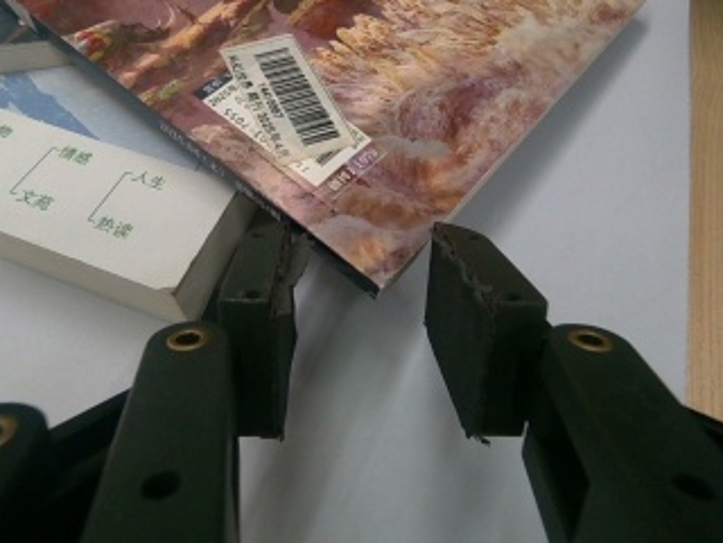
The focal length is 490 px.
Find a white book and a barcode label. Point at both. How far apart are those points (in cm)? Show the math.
White book: at (21, 179), depth ≈ 11.4 cm
Barcode label: at (292, 105), depth ≈ 11.3 cm
Offset in the image plane ≈ 6.6 cm
Depth offset = 11.4 - 11.3 = 0.1 cm
Total distance = √(offset in the image plane² + depth offset²) = √(6.6² + 0.1²) = 6.6 cm
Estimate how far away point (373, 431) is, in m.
0.107
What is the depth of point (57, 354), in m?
0.112
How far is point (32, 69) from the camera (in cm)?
13.3
